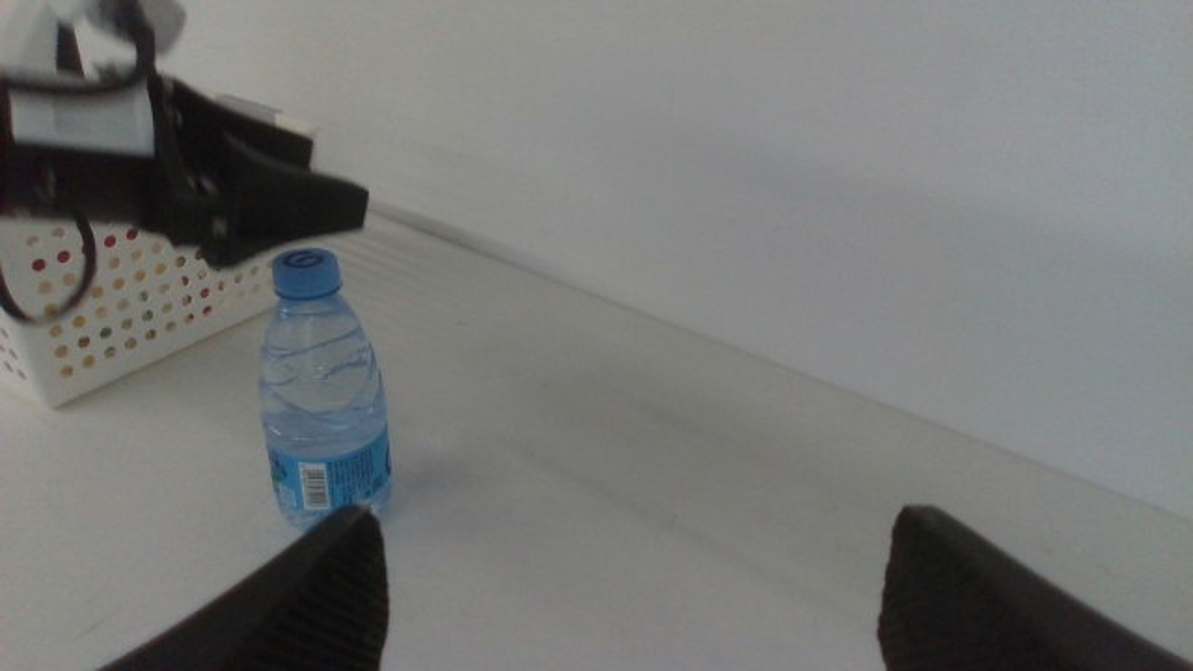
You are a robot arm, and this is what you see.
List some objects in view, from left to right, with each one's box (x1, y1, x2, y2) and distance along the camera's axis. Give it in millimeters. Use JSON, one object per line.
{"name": "white perforated plastic basket", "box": [0, 220, 276, 406], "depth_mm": 602}
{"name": "clear plastic water bottle", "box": [259, 248, 391, 527], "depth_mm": 441}

